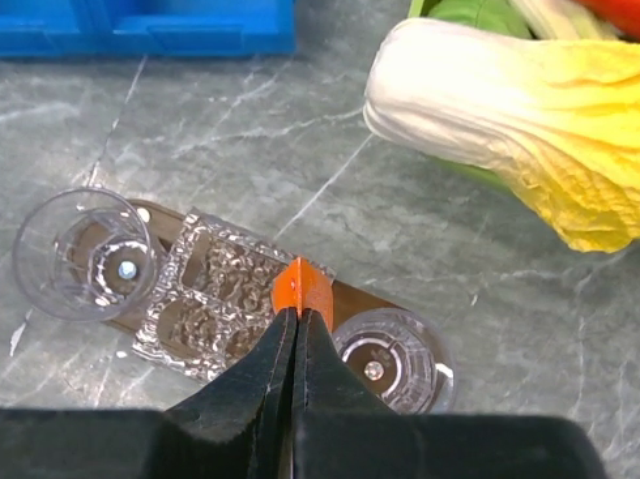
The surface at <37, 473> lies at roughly 3 cm from the camera.
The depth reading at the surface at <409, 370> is 38 cm.
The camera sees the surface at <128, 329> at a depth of 39 cm.
